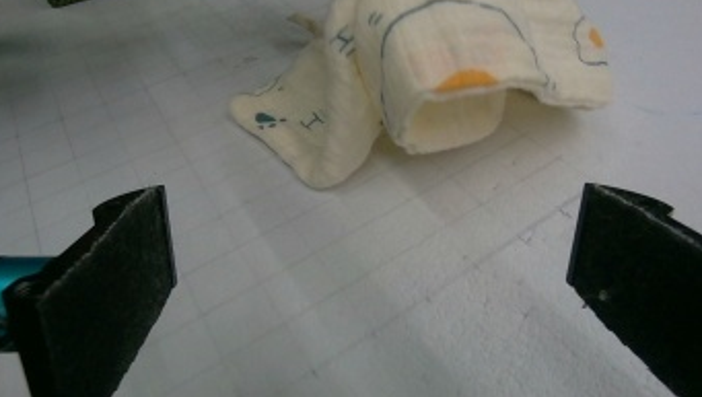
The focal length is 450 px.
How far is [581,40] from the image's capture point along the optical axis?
207mm

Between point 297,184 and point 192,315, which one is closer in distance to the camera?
point 192,315

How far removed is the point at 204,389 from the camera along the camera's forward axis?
14.2cm

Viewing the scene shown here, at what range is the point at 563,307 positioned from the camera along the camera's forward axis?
0.525 ft

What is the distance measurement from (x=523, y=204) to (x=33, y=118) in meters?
0.259

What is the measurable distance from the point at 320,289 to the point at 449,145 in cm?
8.0

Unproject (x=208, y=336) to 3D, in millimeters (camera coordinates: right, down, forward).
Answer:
(-50, 48, 154)

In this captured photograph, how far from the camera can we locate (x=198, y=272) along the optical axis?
171 mm

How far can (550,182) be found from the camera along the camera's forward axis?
19.8 centimetres

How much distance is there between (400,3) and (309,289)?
0.364 feet

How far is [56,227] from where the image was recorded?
18.7 centimetres

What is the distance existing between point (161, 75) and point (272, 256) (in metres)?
0.156

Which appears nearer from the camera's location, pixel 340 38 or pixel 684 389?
pixel 684 389

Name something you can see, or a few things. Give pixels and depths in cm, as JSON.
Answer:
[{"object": "cloth", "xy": [464, 33], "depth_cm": 16.3}]

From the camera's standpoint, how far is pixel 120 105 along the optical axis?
0.799 ft

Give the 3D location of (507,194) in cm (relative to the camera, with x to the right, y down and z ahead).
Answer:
(6.6, -0.2, 19.4)

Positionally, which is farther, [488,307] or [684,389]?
[488,307]

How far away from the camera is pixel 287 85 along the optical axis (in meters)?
0.243
